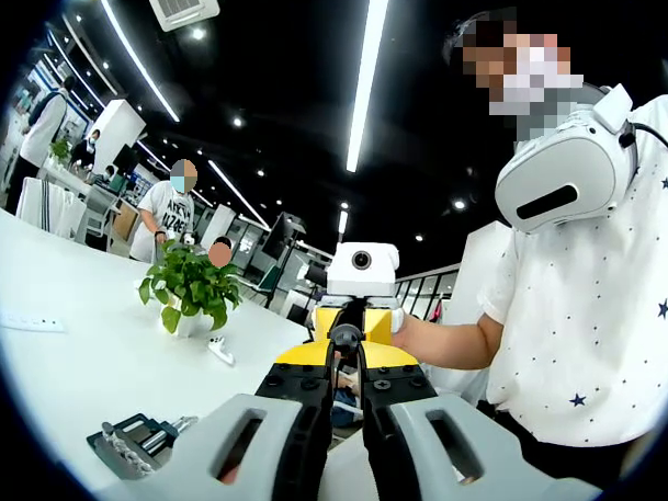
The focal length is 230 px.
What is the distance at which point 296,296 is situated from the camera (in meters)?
4.79

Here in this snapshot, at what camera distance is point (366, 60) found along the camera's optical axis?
1205 mm

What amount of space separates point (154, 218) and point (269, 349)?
111.5cm

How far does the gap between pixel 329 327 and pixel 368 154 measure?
9.891 ft

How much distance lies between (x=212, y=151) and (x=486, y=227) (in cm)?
532.5

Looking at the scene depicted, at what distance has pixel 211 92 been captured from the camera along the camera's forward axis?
253.6 cm

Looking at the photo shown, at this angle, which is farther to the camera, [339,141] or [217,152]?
[217,152]

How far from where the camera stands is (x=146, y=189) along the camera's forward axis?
455.4cm

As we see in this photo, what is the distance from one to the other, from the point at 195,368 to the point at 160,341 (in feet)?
0.45

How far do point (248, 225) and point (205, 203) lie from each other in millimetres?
1599

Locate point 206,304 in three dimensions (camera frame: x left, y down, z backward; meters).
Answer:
(0.384, 0.164, -0.611)

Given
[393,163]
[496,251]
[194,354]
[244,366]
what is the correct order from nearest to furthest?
[194,354]
[244,366]
[496,251]
[393,163]

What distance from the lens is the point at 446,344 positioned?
1.070 ft

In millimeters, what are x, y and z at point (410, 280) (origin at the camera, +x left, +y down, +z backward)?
(-1961, 765, -5681)

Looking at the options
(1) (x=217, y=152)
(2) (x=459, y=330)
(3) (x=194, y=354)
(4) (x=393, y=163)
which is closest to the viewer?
(2) (x=459, y=330)

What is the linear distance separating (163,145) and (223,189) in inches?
86.31

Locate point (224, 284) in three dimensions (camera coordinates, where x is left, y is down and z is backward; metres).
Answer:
(0.340, 0.107, -0.657)

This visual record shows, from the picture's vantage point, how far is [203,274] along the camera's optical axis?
62.4 cm

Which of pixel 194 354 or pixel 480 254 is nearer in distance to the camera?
pixel 194 354

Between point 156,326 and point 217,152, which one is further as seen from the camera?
point 217,152

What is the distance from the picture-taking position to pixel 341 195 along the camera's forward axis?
4130 mm

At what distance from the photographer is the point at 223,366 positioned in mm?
575

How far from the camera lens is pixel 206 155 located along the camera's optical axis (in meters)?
4.38
